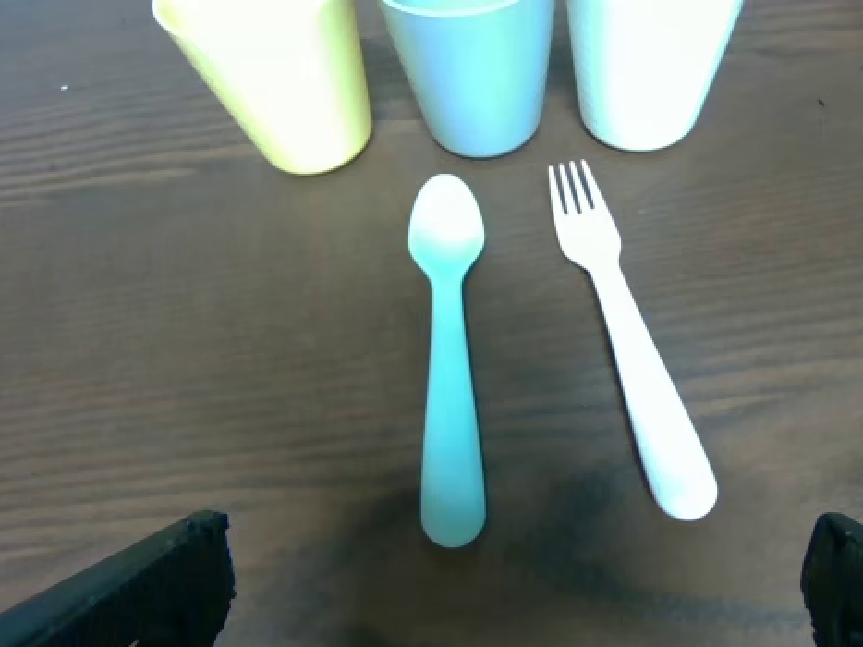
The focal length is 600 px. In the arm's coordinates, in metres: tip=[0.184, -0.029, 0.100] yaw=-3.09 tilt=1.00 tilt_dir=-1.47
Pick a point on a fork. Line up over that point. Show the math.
Fork: pixel (679, 472)
Spot straight below the gripper: (528, 619)
Gap right in the image ≈ 0.052 m
Gap up in the image ≈ 0.044 m
Image right, in the arm's axes = (cos(yaw), sin(yaw)) = (cos(-3.09), sin(-3.09)) = (-0.999, -0.052)
Image up, in the arm's axes = (-sin(yaw), cos(yaw)) = (0.052, -0.999)
Move = gap right × image right + gap up × image up = 0.052 × (-0.999, -0.052) + 0.044 × (0.052, -0.999) = (-0.050, -0.047) m
New position = tip + move = (0.184, -0.029) + (-0.050, -0.047) = (0.134, -0.076) m
Distance to move = √((-0.050)² + (-0.047)²) = 0.069 m
Lined up before the move (within 0.02 m)? 0.069 ≥ 0.02, so no
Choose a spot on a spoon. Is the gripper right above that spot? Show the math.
Spoon: pixel (444, 215)
Spot straight below the gripper: (528, 619)
Gap right in the image ≈ -0.035 m
Gap up in the image ≈ 0.161 m
Image right, in the arm's axes = (cos(yaw), sin(yaw)) = (cos(-3.09), sin(-3.09)) = (-0.999, -0.052)
Image up, in the arm's axes = (-sin(yaw), cos(yaw)) = (0.052, -0.999)
Move = gap right × image right + gap up × image up = -0.035 × (-0.999, -0.052) + 0.161 × (0.052, -0.999) = (0.043, -0.159) m
New position = tip + move = (0.184, -0.029) + (0.043, -0.159) = (0.227, -0.188) m
Distance to move = √(0.043² + (-0.159)²) = 0.165 m
Lined up (within 0.02 m)? 0.165 ≥ 0.02, so no
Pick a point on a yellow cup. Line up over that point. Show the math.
Yellow cup: pixel (272, 48)
Spot straight below the gripper: (528, 619)
Gap right in the image ≈ -0.092 m
Gap up in the image ≈ 0.189 m
Image right, in the arm's axes = (cos(yaw), sin(yaw)) = (cos(-3.09), sin(-3.09)) = (-0.999, -0.052)
Image up, in the arm's axes = (-sin(yaw), cos(yaw)) = (0.052, -0.999)
Move = gap right × image right + gap up × image up = -0.092 × (-0.999, -0.052) + 0.189 × (0.052, -0.999) = (0.102, -0.184) m
New position = tip + move = (0.184, -0.029) + (0.102, -0.184) = (0.286, -0.213) m
Distance to move = √(0.102² + (-0.184)²) = 0.210 m
Lined up before the move (within 0.02 m)? 0.210 ≥ 0.02, so no
